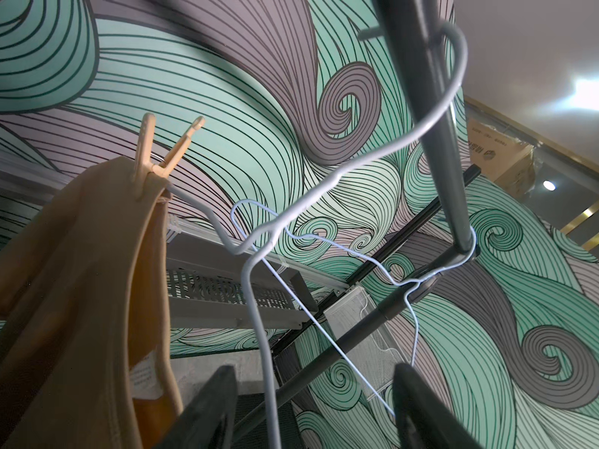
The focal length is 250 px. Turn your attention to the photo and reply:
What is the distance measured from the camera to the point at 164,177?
7.13 inches

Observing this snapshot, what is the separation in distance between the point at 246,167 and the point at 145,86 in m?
0.167

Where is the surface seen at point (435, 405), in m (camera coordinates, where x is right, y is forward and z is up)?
(0.037, 0.066, -0.046)

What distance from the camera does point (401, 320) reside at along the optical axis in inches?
30.62

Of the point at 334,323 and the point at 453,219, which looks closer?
the point at 453,219

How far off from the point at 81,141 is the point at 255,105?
0.700 feet

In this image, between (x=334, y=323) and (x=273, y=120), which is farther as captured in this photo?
(x=334, y=323)

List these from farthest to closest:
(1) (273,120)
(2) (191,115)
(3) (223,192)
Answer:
(3) (223,192), (1) (273,120), (2) (191,115)

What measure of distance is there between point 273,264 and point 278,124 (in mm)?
303

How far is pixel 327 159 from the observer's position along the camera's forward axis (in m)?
0.494

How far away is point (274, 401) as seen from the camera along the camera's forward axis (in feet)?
0.235

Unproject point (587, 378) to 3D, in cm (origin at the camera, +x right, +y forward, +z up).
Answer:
(64.7, 52.0, -32.4)

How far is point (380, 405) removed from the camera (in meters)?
0.728

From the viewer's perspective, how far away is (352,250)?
29.49 inches

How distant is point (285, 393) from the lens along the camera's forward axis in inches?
15.58

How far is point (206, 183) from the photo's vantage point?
0.422 m

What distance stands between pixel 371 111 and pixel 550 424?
766 millimetres
